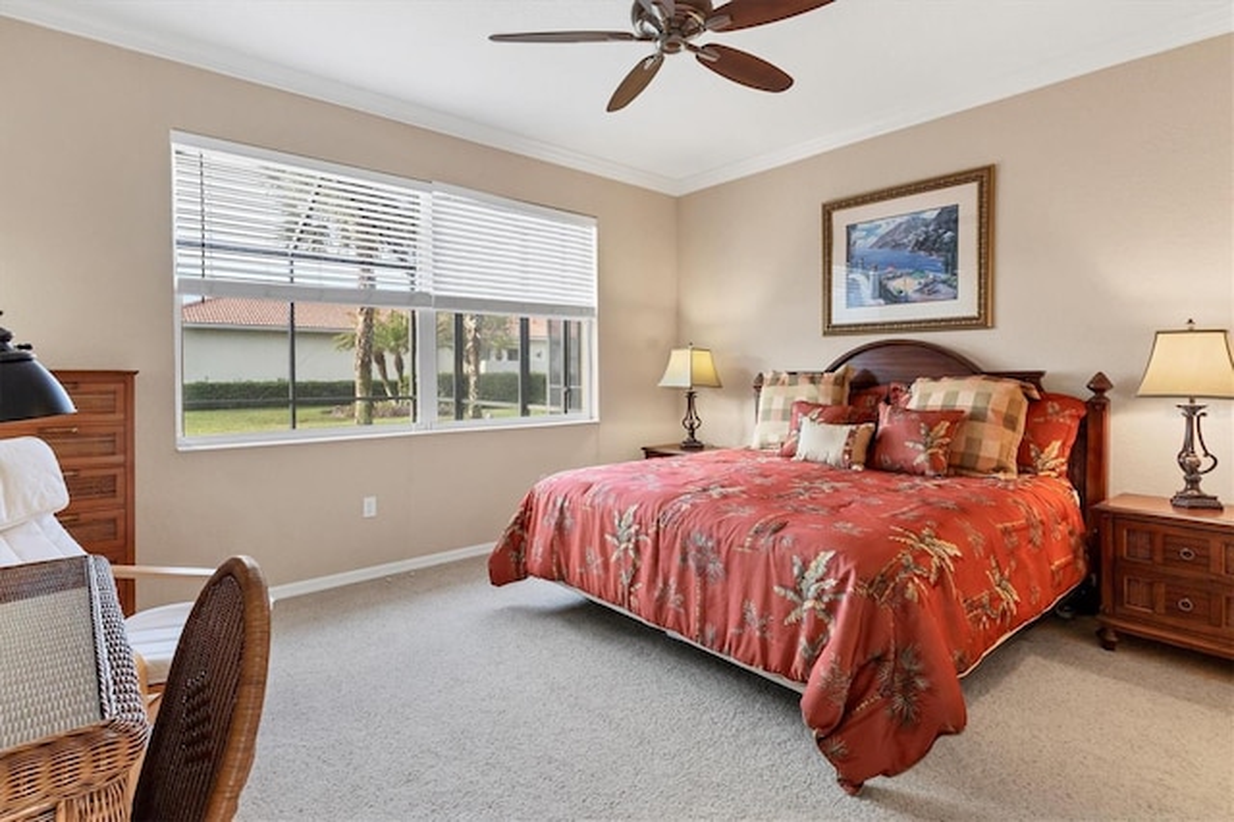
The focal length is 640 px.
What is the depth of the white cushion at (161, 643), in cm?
194.3
